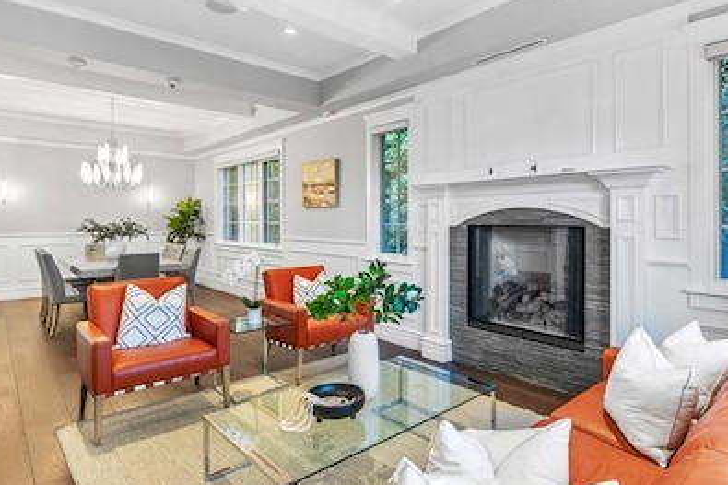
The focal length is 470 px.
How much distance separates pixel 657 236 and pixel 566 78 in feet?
4.11

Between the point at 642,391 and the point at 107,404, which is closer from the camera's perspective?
the point at 642,391

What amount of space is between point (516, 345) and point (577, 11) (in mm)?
2398

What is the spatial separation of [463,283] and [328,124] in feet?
8.60

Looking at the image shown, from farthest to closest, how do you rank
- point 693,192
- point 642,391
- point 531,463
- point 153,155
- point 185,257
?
point 153,155
point 185,257
point 693,192
point 642,391
point 531,463

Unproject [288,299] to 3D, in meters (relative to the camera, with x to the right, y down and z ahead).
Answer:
(-0.66, 0.50, 4.30)

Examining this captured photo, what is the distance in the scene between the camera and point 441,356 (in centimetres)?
418

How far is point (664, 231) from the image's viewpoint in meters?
2.79

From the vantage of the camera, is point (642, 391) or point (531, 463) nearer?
point (531, 463)

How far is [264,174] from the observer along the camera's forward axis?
723 cm

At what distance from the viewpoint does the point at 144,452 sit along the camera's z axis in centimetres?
266

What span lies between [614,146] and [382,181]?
2431 millimetres

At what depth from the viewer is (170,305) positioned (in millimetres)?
3262

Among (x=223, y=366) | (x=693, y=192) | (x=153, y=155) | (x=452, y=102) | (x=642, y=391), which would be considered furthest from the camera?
(x=153, y=155)

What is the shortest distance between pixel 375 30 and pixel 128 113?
5.16m

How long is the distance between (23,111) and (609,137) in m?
7.94

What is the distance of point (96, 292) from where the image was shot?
3115 millimetres

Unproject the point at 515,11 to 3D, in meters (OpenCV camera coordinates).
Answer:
(1.04, -1.58, 3.09)

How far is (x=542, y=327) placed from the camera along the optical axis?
3551mm

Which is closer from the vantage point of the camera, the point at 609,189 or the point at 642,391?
the point at 642,391

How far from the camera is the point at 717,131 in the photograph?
2605 millimetres

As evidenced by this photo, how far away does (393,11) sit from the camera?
3.42 metres

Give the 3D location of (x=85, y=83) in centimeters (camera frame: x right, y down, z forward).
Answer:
(-281, -163, 490)
